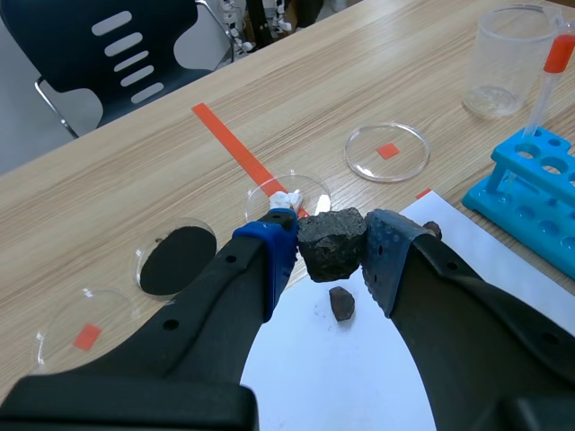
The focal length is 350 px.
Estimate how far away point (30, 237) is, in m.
0.402
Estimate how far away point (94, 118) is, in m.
1.085
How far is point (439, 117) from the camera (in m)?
0.424
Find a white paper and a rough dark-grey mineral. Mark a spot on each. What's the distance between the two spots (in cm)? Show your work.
White paper: at (320, 373), depth ≈ 27.2 cm
Rough dark-grey mineral: at (332, 238), depth ≈ 12.8 cm
Difference across the image ≈ 11.1 cm
Depth difference = 27.2 - 12.8 = 14.4 cm
Distance = sqrt(difference across the image^2 + depth difference^2) = sqrt(11.1^2 + 14.4^2) = 18.2 cm
